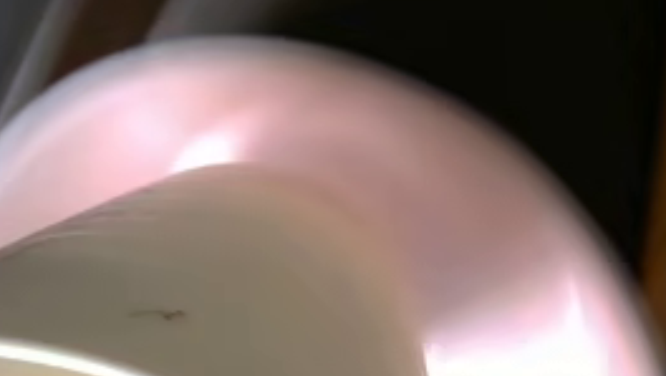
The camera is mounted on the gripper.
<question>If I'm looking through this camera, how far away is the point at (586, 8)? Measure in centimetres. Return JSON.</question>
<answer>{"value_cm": 14.0}</answer>
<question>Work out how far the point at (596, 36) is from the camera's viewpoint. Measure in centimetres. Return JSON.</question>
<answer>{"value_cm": 14.0}</answer>
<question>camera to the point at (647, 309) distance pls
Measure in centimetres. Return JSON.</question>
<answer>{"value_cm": 14.4}</answer>
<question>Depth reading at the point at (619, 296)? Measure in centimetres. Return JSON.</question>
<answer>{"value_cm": 13.8}</answer>
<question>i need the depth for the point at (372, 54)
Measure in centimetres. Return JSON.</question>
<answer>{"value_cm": 15.6}</answer>
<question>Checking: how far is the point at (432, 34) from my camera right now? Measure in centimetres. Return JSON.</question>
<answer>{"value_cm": 15.1}</answer>
